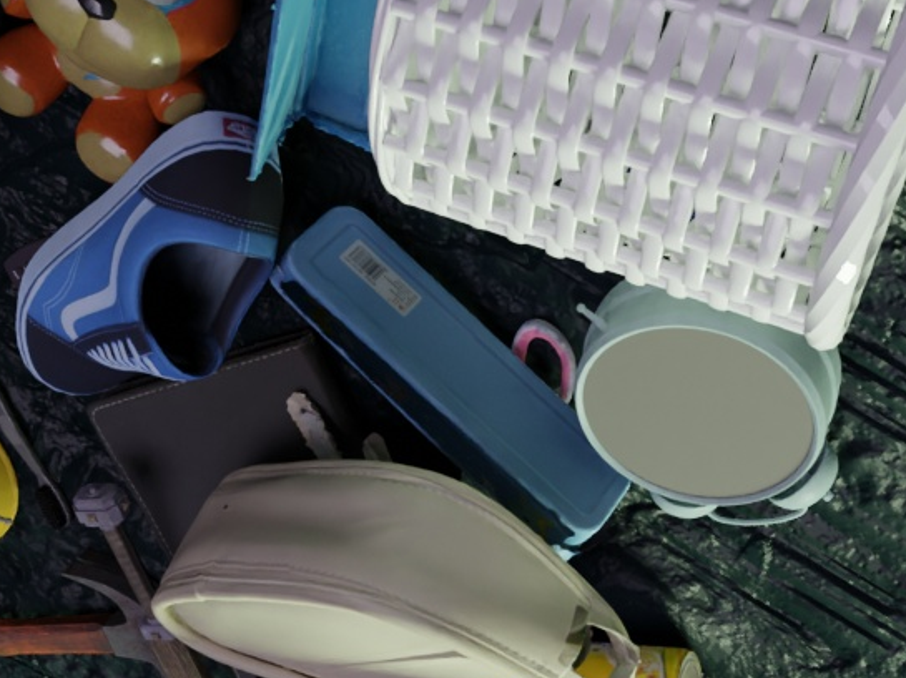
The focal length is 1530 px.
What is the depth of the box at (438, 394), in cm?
77.0
